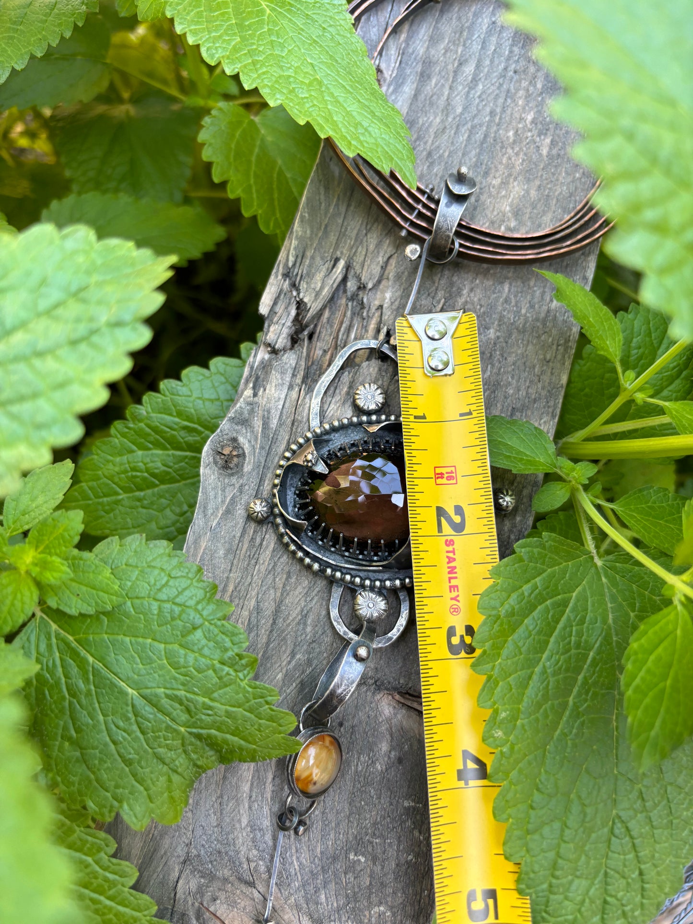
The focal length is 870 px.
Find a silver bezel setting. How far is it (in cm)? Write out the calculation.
Position in the image: (329, 556)
Edge pixels: (311, 430), (355, 586)
Size in pixels = sqrt((355 - 311)^2 + (586 - 430)^2) = 162 px
True size ≈ 3.7 cm
Depth = focal length * true size / size in pixels = 870 * 3.7 / 162 = 19.9 cm
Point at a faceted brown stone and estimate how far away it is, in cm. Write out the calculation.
Position in the image: (364, 498)
Edge pixels: (312, 483), (407, 511)
Size in pixels = sqrt((407 - 312)^2 + (511 - 483)^2) = 99 px
True size ≈ 2.3 cm
Depth = focal length * true size / size in pixels = 870 * 2.3 / 99 = 20.2 cm
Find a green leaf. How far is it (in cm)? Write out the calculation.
Position in the image: (148, 691)
Edge pixels: (137, 827), (159, 542)
Size in pixels = sqrt((159 - 137)^2 + (827 - 542)^2) = 286 px
True size ≈ 5.9 cm
Depth = focal length * true size / size in pixels = 870 * 5.9 / 286 = 17.9 cm
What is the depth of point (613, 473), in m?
0.241
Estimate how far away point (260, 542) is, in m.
0.204
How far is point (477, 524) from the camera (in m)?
0.201
